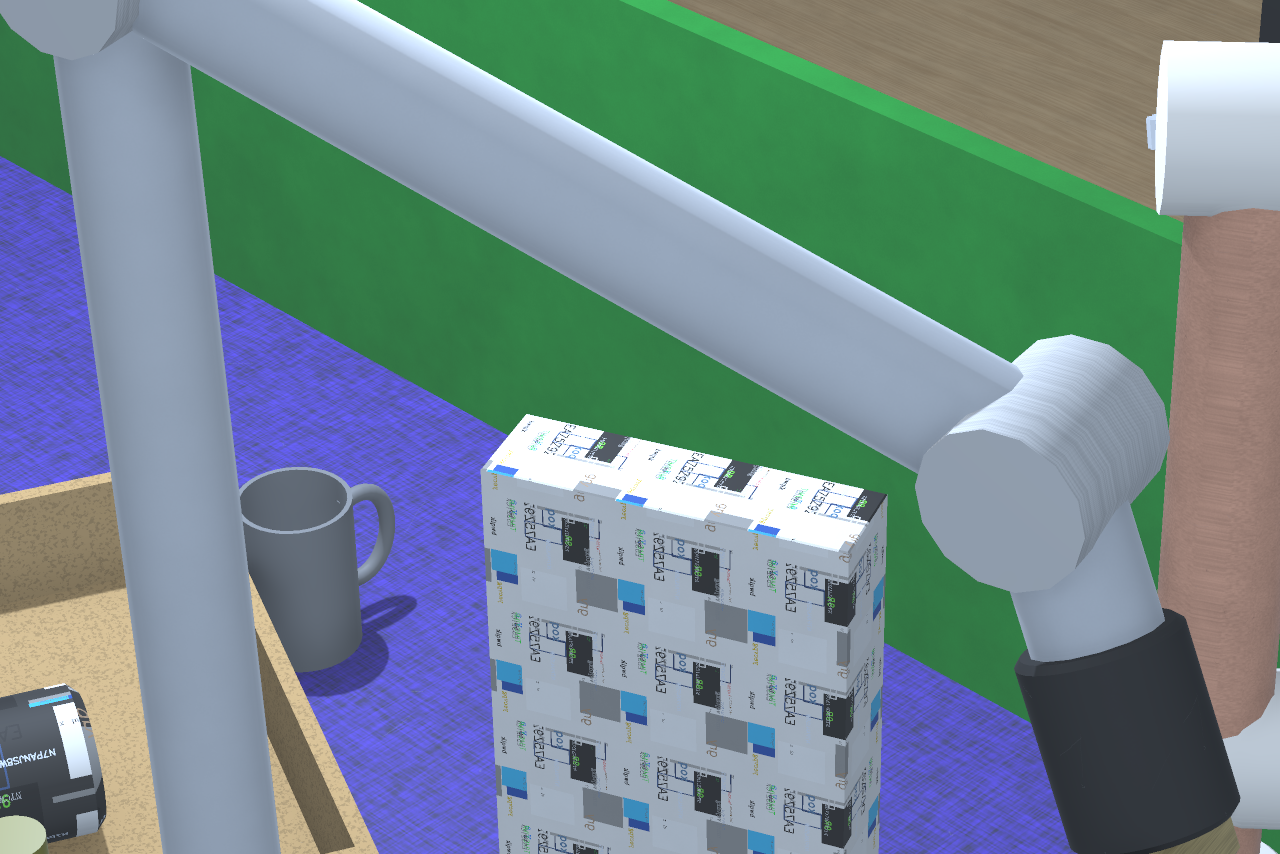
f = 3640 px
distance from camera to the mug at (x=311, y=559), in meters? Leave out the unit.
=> 2.10
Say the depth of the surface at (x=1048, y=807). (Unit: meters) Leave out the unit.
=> 2.03
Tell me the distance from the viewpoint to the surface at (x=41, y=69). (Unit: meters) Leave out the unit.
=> 2.76
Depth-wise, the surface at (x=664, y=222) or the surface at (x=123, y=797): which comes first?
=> surface at (x=664, y=222)
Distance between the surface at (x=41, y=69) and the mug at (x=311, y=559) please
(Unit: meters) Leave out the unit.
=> 0.79
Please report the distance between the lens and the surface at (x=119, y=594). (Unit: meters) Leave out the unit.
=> 2.21
